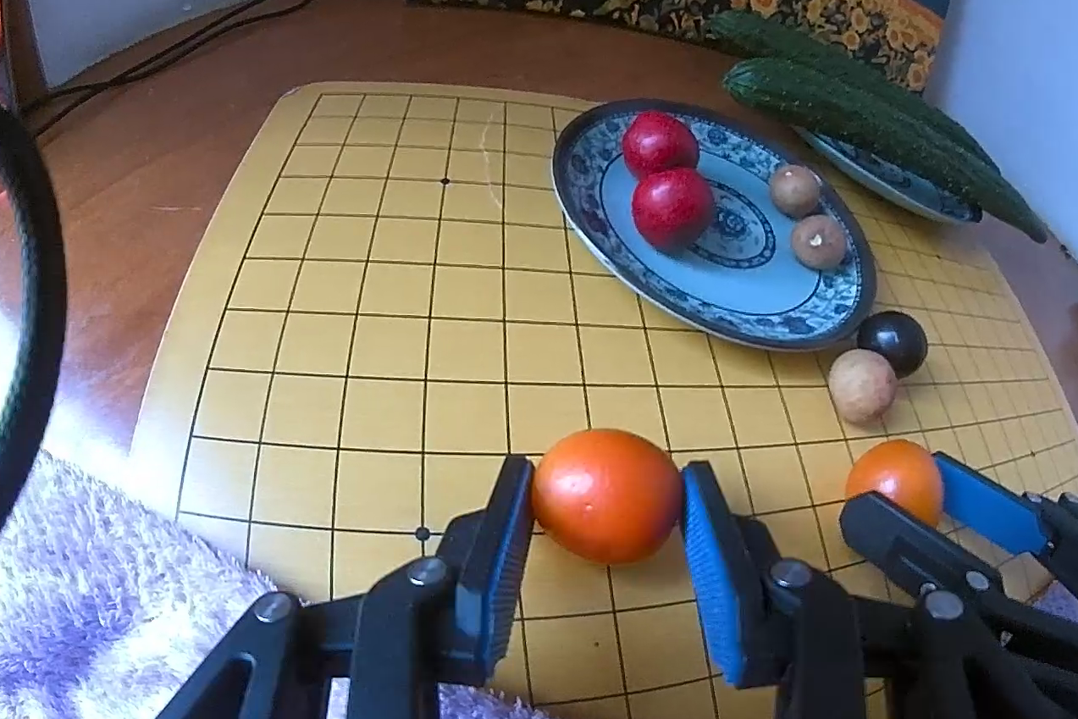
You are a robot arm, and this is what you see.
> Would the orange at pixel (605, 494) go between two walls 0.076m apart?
yes
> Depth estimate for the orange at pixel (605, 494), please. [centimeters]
10.4cm
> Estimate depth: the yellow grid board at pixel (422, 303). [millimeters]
159mm
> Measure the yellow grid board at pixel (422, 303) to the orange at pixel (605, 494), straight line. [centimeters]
9.1cm
